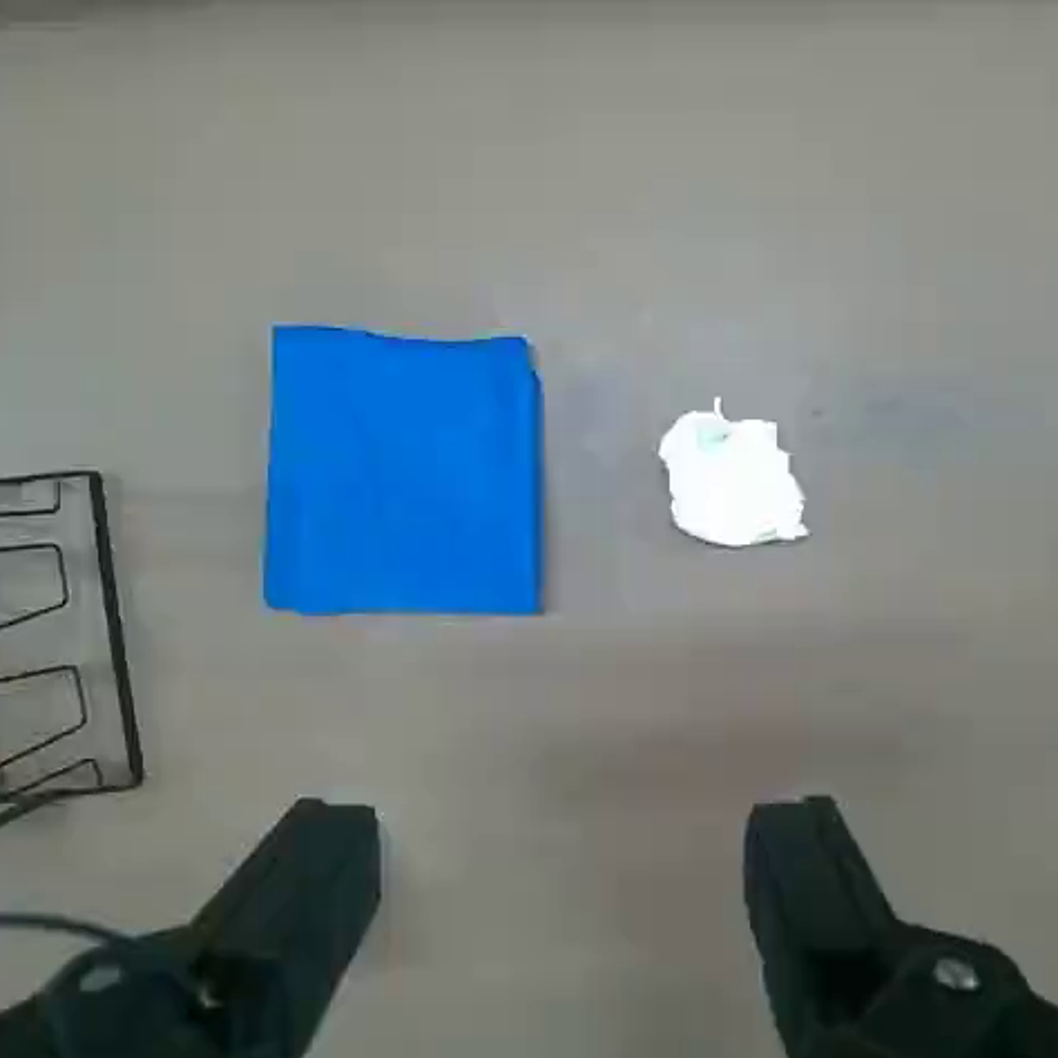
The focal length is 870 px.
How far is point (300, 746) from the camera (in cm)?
60.7
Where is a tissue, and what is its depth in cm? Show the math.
Location: (733, 478)
Edge pixels: (716, 398), (745, 544)
Apparent size = sqrt((745 - 716)^2 + (544 - 398)^2) = 149 px
Actual size ≈ 10.1 cm
Depth = focal length * actual size / apparent size = 870 * 10.1 / 149 = 59.0 cm
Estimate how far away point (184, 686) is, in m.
0.60
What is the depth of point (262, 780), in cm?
60.8
